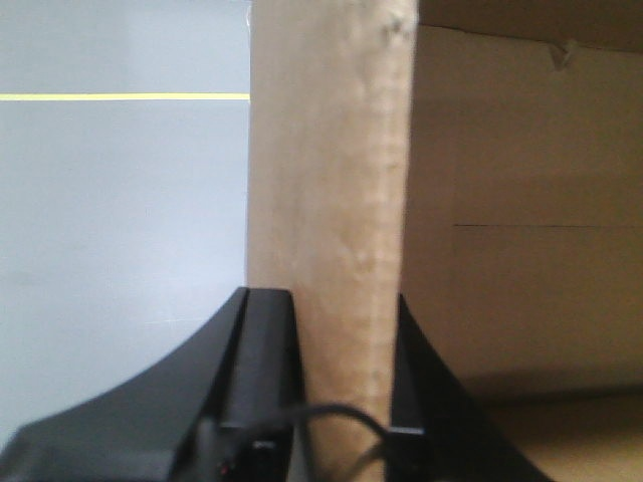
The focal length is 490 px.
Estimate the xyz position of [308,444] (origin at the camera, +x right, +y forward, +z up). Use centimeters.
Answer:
(0.0, 8.6, -3.9)

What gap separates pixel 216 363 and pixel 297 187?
1.64 inches

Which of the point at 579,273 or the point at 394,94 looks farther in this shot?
the point at 579,273

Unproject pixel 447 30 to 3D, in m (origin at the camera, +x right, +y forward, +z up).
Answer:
(0.094, 0.338, 0.128)

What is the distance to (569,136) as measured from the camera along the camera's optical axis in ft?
1.176

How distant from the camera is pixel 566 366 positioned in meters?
0.360

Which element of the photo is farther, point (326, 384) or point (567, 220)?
point (567, 220)

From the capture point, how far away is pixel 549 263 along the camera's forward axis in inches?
14.14

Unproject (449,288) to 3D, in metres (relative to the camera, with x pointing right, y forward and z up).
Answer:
(0.097, 0.344, -0.049)

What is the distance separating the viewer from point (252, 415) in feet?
0.240

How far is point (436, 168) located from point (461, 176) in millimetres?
19

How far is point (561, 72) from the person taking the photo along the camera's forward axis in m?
0.356

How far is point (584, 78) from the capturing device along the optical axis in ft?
1.181

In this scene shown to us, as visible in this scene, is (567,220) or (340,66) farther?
(567,220)

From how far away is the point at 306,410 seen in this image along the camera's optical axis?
77 mm

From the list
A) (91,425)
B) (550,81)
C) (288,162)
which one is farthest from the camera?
(550,81)

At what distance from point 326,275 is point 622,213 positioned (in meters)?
0.380

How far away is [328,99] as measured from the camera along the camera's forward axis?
0.279 ft

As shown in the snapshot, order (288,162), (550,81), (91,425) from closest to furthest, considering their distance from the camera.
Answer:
(91,425) → (288,162) → (550,81)

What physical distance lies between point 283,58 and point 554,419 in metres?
0.322

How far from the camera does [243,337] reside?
9.3cm

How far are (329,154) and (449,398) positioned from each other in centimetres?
4.3

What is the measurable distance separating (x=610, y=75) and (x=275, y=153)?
337mm
